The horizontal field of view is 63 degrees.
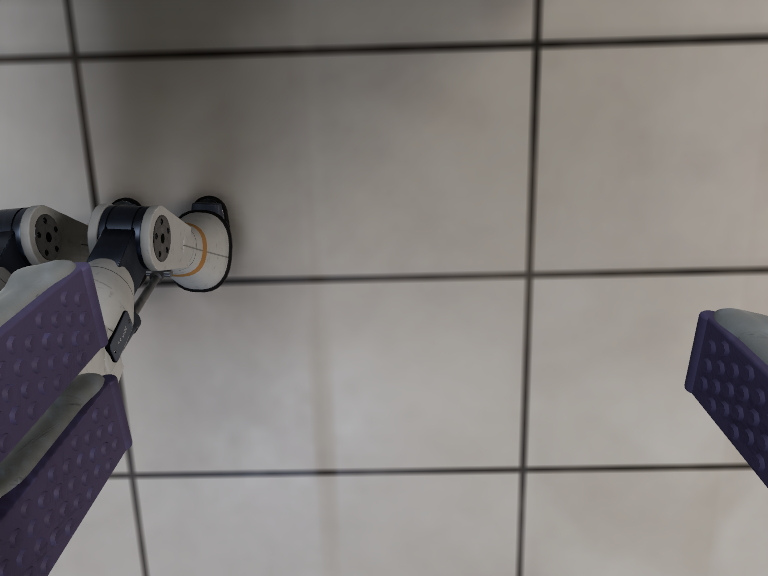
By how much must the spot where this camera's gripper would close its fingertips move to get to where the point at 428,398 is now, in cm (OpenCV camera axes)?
(9.5, 22.9, 125.1)

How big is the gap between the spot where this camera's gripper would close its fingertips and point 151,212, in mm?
818

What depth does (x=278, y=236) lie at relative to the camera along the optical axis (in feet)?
4.263

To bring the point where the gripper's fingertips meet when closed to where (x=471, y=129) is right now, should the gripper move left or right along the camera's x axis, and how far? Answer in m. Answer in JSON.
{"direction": "right", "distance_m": 0.169}

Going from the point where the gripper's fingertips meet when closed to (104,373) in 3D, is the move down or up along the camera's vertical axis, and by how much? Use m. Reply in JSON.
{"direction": "down", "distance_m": 0.086}

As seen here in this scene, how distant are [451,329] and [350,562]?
0.620 meters

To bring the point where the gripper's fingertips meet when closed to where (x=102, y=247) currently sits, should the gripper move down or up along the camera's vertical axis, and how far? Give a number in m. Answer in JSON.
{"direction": "up", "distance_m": 0.067}

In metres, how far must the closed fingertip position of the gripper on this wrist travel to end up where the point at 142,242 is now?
0.804

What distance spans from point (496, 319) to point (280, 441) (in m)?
0.552

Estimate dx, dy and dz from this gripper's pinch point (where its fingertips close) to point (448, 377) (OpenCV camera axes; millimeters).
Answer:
(137, 181, 1238)

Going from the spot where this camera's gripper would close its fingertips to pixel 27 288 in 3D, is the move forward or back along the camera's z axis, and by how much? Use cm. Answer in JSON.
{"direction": "back", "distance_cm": 2.2}

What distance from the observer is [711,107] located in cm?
122.5

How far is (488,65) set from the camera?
121.2cm

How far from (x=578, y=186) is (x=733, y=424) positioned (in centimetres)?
121.8

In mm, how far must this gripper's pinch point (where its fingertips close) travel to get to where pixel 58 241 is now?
941

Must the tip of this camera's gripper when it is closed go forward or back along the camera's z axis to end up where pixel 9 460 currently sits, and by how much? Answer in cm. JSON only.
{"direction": "back", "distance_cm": 2.3}

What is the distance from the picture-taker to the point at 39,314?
106 mm

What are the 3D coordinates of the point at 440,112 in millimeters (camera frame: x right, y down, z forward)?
(111, -344, 1235)

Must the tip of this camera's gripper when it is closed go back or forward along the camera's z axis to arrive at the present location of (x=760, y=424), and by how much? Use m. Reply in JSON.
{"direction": "back", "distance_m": 0.025}

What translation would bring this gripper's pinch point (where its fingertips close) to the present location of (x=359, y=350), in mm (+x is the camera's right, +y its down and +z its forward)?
(-56, 121, 1226)
